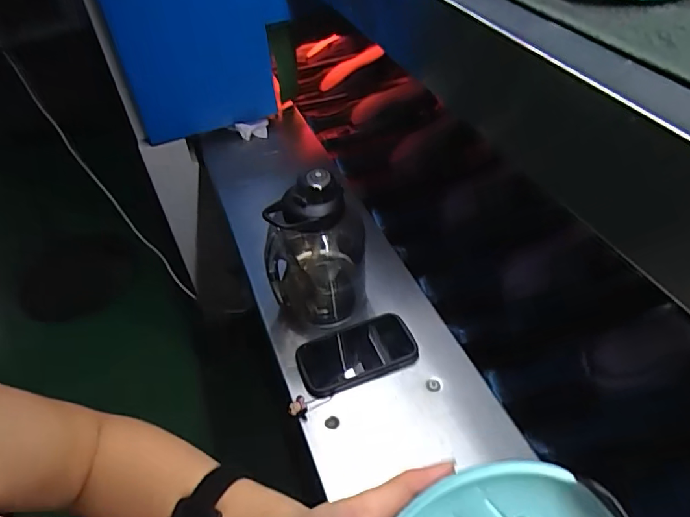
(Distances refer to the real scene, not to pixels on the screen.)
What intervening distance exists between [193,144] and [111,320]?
0.89 meters

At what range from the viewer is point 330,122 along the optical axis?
4.032ft

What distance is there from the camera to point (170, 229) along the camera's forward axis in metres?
1.34

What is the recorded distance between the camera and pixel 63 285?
170.9 centimetres

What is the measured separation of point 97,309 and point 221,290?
0.55 m

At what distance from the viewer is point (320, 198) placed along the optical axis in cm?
60.4

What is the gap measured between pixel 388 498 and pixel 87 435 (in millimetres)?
216

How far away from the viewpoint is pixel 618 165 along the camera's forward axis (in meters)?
0.84

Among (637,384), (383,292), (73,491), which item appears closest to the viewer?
(73,491)

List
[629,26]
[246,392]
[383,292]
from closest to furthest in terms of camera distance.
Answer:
[629,26]
[383,292]
[246,392]

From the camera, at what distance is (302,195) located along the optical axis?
596 mm

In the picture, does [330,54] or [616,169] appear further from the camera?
[330,54]

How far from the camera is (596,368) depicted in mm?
649

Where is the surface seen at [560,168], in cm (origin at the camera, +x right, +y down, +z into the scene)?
(36.2, -15.4, 86.8)

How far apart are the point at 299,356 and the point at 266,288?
15.87 inches

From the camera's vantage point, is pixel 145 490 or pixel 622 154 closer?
pixel 145 490

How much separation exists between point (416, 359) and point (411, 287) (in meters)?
0.14

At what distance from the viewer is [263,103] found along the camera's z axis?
4.957 ft

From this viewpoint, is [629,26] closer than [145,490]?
No

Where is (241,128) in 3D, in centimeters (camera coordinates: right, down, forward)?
(-23.3, -29.2, 109.5)

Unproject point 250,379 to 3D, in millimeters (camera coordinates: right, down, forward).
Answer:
(-315, 400, 1632)

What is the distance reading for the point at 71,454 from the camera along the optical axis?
1.044 ft

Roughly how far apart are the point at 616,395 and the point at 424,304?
0.27 meters
